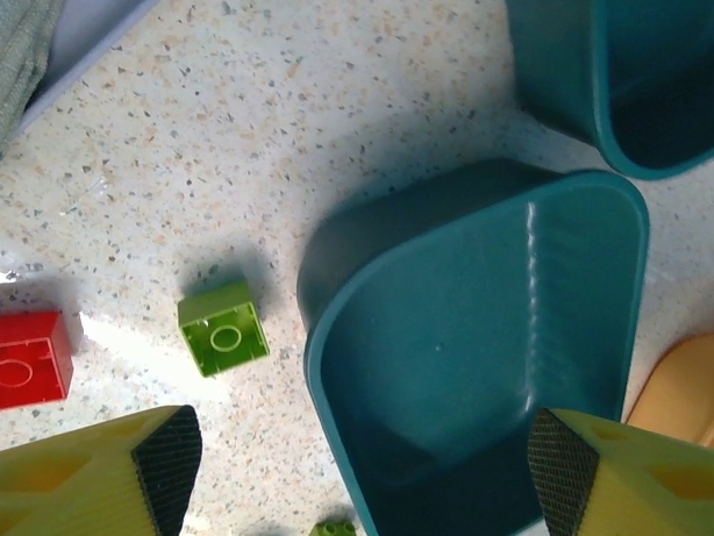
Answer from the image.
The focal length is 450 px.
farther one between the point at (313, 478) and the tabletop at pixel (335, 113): The point at (313, 478).
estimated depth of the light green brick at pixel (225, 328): 204 millimeters.
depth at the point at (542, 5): 170 millimeters.
